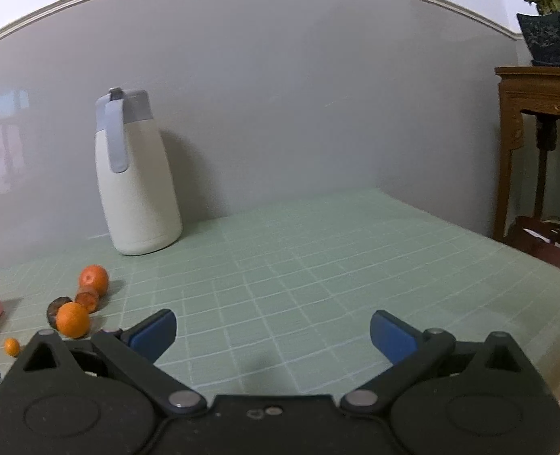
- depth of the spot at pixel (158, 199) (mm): 427
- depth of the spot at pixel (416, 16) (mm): 555
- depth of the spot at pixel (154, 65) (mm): 456
